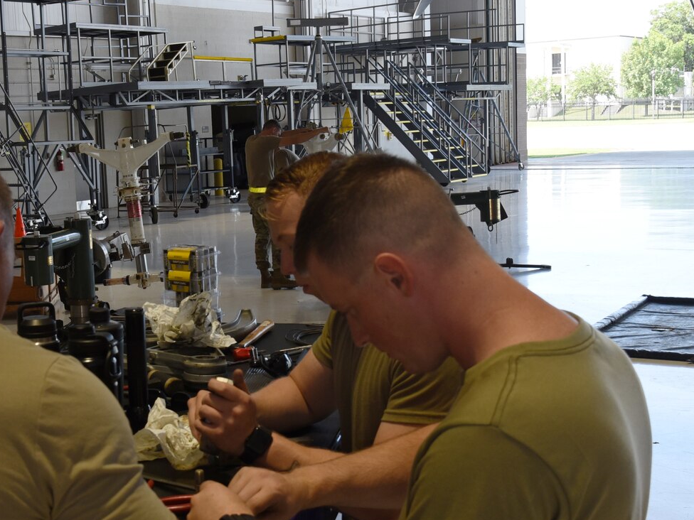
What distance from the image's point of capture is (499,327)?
1381 millimetres

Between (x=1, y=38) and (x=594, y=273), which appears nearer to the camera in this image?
(x=594, y=273)

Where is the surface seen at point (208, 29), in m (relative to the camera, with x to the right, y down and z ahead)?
(-2.70, -4.51, 18.52)

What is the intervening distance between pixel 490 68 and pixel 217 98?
871 centimetres

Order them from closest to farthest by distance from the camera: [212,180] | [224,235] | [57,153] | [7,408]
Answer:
[7,408] → [224,235] → [57,153] → [212,180]

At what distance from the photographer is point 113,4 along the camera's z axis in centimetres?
1649

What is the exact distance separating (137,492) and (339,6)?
22.1m

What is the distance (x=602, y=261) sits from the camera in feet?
30.1

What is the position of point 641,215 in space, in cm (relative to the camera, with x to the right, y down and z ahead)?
(362, -55, 1261)

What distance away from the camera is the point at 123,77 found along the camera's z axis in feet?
54.3

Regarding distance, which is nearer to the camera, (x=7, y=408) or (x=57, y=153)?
(x=7, y=408)

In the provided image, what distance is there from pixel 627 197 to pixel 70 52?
8564 millimetres

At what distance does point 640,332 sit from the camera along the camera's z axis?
6423 mm

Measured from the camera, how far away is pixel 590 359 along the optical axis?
1.34m

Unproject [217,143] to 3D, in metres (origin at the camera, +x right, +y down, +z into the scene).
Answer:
(-2.57, -2.30, 18.74)

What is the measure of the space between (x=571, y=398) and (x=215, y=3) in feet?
60.2

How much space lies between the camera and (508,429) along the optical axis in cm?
120

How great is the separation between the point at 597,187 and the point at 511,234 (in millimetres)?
6265

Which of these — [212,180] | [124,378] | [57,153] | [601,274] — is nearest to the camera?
[124,378]

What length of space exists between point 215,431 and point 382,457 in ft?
1.14

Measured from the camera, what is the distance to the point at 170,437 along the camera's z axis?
198 centimetres

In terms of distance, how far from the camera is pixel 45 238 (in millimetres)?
2086
